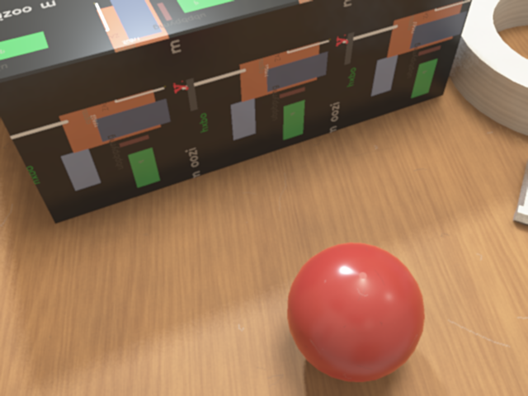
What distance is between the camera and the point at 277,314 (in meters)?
0.200

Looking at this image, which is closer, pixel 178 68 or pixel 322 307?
pixel 322 307

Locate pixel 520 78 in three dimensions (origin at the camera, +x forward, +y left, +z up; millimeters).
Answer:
(242, -111, 52)

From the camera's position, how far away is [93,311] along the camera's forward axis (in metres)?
0.202

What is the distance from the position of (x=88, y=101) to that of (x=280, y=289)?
0.095m

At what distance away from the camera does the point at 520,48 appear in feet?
0.967

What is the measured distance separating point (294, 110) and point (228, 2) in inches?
2.22

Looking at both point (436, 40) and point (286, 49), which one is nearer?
point (286, 49)

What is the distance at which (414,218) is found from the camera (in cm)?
22.6

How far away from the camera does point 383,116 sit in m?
0.263

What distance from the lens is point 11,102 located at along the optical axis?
0.584ft

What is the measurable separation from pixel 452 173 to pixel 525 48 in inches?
4.09

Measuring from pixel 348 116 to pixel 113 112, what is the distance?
0.107m

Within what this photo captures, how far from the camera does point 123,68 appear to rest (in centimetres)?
18.6

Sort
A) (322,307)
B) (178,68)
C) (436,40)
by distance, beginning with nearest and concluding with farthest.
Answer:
(322,307) < (178,68) < (436,40)

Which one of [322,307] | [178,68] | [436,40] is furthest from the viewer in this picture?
[436,40]

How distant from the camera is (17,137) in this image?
0.188m

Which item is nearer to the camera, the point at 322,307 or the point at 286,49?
the point at 322,307

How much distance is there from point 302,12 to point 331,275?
9.6cm

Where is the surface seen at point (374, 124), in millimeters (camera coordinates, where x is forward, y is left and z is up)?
(260, -51, 34)

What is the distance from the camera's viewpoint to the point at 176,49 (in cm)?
18.9

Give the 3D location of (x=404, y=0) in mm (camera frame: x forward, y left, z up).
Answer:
(216, -54, 76)

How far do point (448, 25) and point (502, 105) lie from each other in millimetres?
46
